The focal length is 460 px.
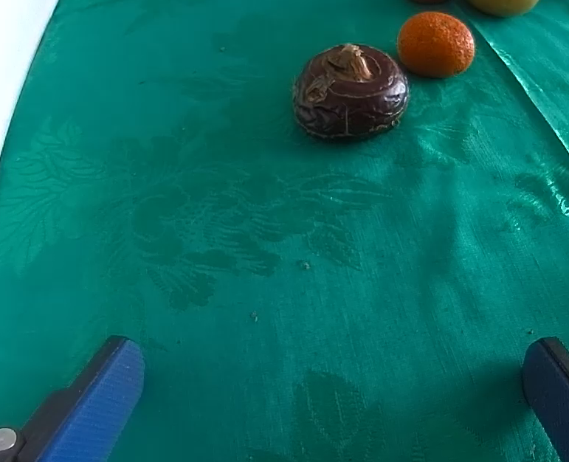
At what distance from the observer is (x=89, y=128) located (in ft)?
0.60

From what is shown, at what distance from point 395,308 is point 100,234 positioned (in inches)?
3.89

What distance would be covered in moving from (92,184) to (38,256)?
35mm

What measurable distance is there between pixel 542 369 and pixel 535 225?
5.6cm

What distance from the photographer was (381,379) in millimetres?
111

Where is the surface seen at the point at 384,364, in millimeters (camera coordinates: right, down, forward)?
(26, 35, 113)

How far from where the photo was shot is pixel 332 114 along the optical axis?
0.496 ft

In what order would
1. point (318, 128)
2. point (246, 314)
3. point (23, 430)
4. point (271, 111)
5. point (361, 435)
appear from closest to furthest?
1. point (23, 430)
2. point (361, 435)
3. point (246, 314)
4. point (318, 128)
5. point (271, 111)

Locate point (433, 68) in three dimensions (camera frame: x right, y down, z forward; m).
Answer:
(0.061, -0.067, 0.173)

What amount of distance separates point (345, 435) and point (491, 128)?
0.413ft

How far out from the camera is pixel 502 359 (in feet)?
0.36

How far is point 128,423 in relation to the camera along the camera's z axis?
109 mm

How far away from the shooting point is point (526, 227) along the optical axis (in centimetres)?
13.2

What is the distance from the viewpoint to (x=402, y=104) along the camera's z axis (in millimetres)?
154

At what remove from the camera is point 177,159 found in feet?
0.54

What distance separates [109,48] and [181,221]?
0.449 feet

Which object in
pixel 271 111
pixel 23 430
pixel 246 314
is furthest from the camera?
pixel 271 111

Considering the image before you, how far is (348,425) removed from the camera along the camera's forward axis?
0.10 m

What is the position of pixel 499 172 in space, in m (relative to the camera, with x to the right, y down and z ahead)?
(0.075, -0.020, 0.147)

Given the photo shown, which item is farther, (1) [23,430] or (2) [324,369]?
(2) [324,369]

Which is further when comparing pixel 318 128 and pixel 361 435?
pixel 318 128
